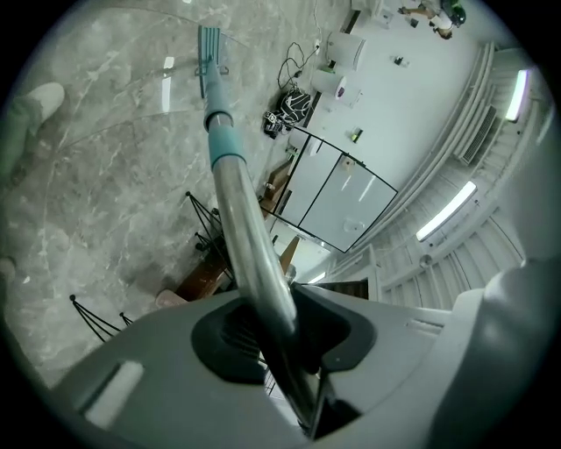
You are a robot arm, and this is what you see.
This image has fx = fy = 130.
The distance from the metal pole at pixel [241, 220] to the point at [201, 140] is 80.9 cm.
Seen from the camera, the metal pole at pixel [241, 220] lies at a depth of 9.6 cm.
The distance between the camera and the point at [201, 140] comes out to 60.9 cm.
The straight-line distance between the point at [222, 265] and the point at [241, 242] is 156.7 cm.
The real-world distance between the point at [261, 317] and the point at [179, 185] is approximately 84.9 cm.
